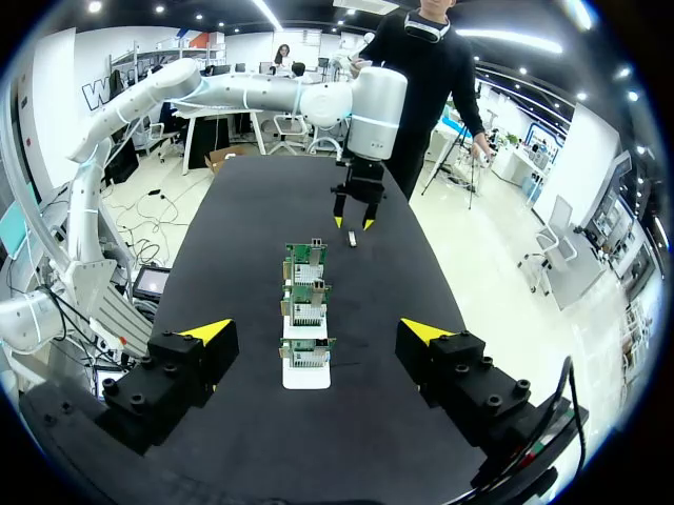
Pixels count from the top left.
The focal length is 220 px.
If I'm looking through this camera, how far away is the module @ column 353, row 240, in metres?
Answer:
0.557 metres
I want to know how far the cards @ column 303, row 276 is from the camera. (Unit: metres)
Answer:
0.391 metres
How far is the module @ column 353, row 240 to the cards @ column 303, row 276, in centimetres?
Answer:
20.9 centimetres
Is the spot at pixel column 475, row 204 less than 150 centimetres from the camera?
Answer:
No
